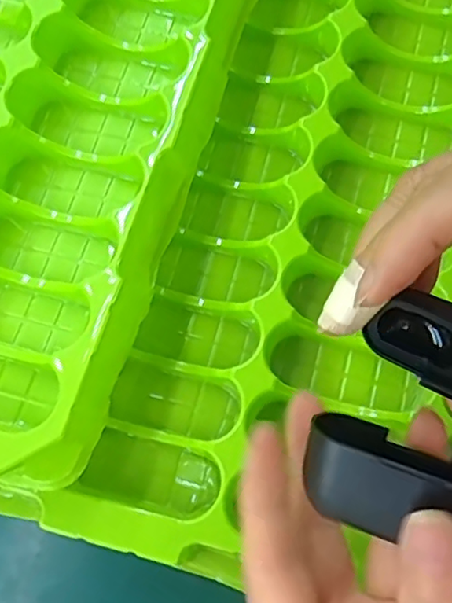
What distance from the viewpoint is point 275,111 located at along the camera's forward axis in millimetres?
315

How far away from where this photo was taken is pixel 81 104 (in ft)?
0.947

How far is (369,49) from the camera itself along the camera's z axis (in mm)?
310

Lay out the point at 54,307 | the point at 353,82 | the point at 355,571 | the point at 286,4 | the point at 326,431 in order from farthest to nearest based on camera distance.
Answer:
the point at 286,4 → the point at 353,82 → the point at 54,307 → the point at 355,571 → the point at 326,431

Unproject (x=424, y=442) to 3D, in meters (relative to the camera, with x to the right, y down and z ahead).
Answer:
(0.062, 0.044, 0.184)

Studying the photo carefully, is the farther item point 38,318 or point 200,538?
point 38,318

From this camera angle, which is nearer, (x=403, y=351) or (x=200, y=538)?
(x=403, y=351)

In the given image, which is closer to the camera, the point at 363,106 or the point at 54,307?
the point at 54,307

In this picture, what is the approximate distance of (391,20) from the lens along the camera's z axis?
323mm

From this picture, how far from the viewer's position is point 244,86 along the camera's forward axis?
31.4cm

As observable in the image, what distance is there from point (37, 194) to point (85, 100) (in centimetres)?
4.9

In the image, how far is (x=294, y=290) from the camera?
28.7 cm

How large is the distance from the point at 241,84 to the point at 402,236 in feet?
0.645

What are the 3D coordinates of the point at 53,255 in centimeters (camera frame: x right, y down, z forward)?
(-7.5, -2.0, 27.2)

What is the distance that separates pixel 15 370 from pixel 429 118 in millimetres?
231

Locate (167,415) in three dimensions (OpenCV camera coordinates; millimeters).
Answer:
(-26, 51, 275)

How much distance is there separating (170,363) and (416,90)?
19.4cm

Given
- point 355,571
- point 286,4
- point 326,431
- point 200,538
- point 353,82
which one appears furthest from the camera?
point 286,4

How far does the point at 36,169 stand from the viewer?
0.945ft

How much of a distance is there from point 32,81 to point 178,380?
15.1 cm

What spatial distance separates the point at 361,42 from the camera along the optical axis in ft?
1.001

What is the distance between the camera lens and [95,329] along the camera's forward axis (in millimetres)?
234

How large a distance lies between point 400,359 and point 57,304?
149 mm
